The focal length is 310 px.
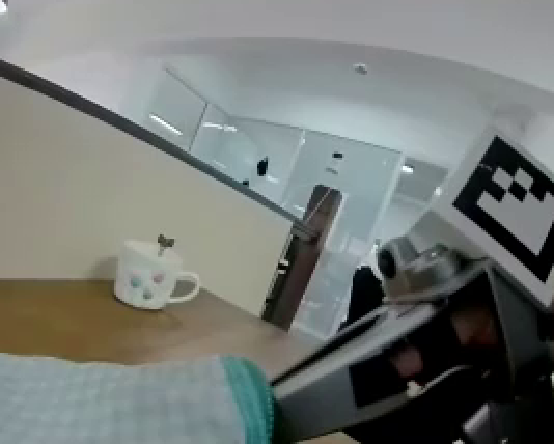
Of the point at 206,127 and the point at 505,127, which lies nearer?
the point at 505,127

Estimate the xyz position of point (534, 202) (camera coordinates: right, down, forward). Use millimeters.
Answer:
(113, -14, 120)

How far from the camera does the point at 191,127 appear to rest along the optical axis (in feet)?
13.60

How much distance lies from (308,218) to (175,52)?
84.30 inches

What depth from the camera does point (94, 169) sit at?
441mm

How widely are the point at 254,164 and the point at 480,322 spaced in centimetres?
433.8

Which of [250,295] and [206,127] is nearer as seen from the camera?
[250,295]

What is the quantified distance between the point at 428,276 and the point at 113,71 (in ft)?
12.81

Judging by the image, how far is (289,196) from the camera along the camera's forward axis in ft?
13.39

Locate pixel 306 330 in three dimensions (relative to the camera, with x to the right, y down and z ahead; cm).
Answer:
(37.0, 132.4, 365.6)

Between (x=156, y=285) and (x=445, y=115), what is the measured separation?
151.82 inches

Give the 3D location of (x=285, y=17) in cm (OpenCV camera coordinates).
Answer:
(7.1, -145.8, 213.3)

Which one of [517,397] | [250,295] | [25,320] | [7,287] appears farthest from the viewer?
[250,295]

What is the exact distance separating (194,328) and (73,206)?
0.857 feet

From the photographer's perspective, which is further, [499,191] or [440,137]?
[440,137]

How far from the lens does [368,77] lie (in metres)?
3.70

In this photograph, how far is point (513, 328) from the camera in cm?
10.5

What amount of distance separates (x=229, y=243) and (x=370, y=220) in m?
3.10

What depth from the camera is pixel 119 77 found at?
3.16 m

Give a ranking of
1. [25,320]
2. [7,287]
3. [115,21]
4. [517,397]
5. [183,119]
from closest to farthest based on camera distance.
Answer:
[517,397], [25,320], [7,287], [115,21], [183,119]

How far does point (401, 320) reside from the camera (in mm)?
129

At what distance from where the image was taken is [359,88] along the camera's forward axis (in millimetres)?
3770

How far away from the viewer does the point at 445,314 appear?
11.9 centimetres
